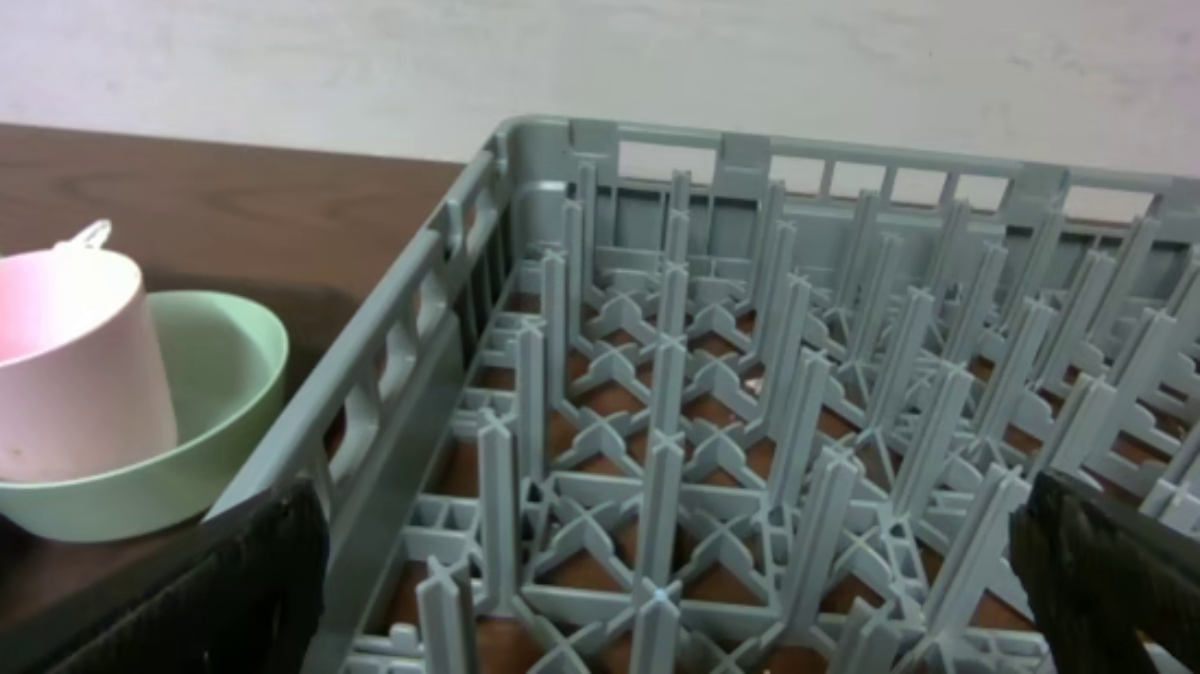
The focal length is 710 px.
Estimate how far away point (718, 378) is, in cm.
36.9
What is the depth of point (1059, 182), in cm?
44.2
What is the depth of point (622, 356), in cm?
36.6
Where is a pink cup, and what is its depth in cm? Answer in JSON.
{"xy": [70, 419], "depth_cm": 24.2}
